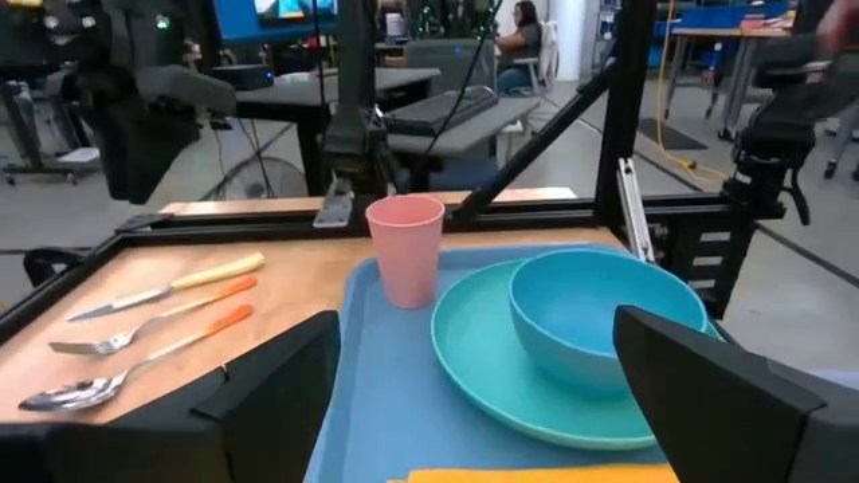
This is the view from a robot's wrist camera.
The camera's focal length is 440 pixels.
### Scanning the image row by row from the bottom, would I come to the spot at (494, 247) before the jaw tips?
No.

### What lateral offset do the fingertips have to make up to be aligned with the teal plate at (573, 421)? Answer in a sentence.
The arm's lateral step to align the jaws with the teal plate is 3.9 in to the right.

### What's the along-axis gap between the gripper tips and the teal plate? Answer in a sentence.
Only counting the approach direction, the teal plate is forward of the fingertip plane by 6.9 in.

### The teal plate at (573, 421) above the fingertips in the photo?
No.

